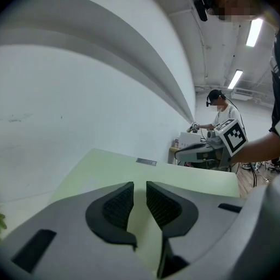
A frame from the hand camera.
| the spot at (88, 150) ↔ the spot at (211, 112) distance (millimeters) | 4970 |
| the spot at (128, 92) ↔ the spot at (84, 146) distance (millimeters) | 381 |
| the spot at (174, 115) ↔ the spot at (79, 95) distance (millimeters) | 1263 |
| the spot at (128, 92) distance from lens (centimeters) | 45.5 |
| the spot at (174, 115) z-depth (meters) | 1.225 |
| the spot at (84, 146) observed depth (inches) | 12.3 |
